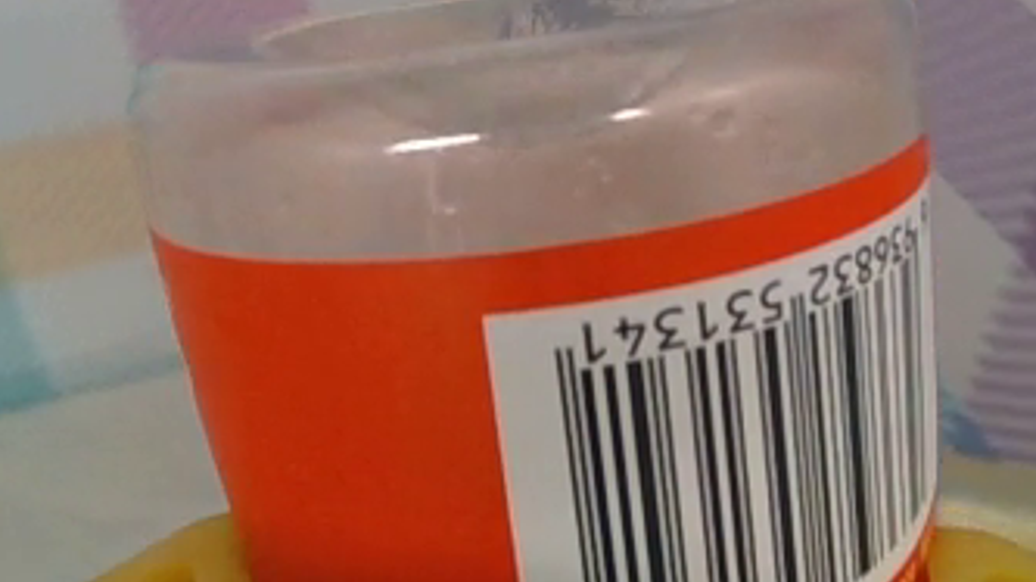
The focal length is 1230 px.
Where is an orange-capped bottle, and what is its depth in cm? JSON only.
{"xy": [549, 272], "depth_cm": 6.5}
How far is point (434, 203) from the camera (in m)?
0.065
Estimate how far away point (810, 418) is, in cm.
7.2
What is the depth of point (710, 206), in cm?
6.6
